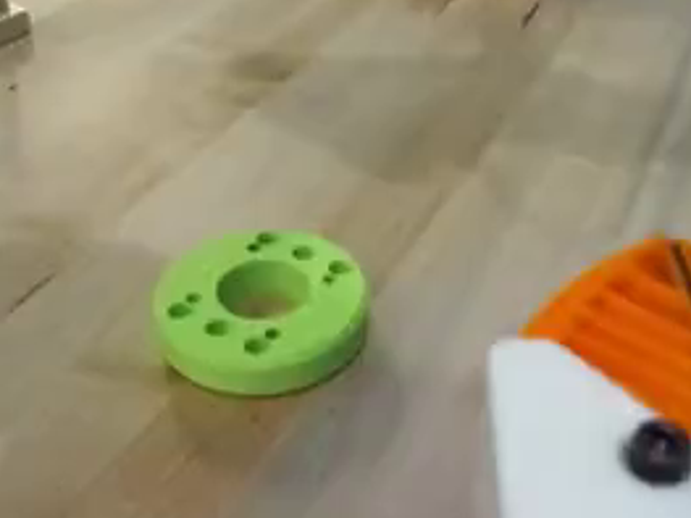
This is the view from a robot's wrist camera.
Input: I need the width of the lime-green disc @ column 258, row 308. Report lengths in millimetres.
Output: I'd say 85 millimetres.
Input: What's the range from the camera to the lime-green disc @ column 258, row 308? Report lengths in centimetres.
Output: It's roughly 41.2 centimetres from the lens.
